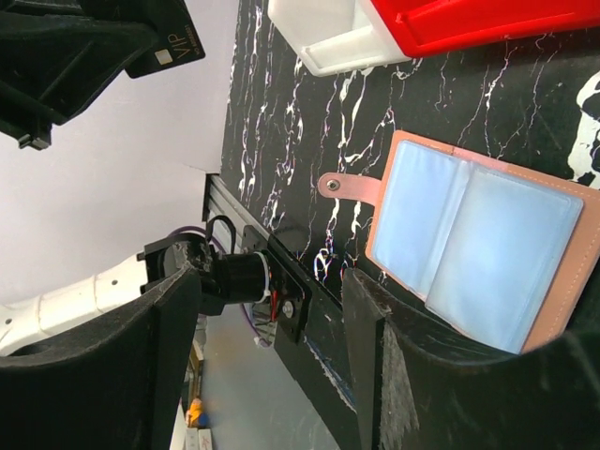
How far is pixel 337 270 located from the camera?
384 mm

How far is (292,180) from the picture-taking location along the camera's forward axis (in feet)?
1.539

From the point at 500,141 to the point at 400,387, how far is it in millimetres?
201

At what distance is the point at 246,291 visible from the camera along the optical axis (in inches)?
19.03

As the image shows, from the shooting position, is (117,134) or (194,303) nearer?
(194,303)

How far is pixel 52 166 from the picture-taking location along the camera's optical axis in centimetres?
63.8

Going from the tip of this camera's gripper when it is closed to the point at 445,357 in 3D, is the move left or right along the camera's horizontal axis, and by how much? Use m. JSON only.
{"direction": "right", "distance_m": 0.035}

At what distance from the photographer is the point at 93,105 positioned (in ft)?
2.063

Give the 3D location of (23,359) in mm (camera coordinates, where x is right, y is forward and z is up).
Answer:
(-41, 59, -20)

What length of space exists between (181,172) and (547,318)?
64.4 centimetres

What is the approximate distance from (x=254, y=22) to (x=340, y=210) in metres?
0.351

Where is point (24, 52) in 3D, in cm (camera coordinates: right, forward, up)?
(-15.0, 21.6, 9.3)

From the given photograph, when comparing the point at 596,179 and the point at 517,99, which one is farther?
the point at 517,99

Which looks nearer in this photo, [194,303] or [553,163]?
[194,303]

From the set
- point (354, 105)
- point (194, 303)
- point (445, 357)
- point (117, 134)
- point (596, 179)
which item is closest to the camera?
point (445, 357)

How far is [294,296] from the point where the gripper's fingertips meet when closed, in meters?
0.312

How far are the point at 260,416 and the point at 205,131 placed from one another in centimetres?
47.4

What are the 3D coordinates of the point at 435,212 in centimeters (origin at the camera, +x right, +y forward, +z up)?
(8.7, 26.5, 0.8)

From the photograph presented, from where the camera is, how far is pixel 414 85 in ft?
0.967

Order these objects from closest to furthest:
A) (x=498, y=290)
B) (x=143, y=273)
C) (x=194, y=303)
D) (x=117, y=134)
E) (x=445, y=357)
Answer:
(x=445, y=357), (x=194, y=303), (x=498, y=290), (x=143, y=273), (x=117, y=134)

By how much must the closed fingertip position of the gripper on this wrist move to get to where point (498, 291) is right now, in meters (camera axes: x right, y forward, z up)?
(0.121, 0.076, -0.017)

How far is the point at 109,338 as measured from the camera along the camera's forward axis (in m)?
0.079

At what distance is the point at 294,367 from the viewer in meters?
0.462

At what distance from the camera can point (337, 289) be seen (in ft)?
1.259

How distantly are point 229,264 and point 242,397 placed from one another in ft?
0.846

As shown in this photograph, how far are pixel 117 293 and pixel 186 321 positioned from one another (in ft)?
1.118

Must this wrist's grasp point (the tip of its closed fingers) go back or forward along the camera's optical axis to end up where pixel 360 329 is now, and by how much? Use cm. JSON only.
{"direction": "back", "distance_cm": 3.7}
